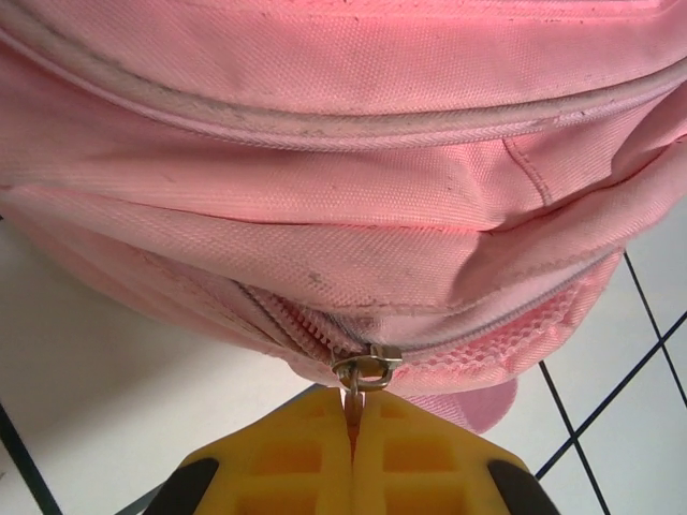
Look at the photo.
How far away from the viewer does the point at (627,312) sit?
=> approx. 25 centimetres
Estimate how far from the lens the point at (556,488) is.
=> approx. 21 centimetres
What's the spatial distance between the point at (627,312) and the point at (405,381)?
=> approx. 22 centimetres
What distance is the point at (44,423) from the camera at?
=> approx. 13 centimetres
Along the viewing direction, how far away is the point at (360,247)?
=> approx. 9 centimetres
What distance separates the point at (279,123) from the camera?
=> approx. 8 centimetres
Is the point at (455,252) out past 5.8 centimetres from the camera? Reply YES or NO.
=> YES
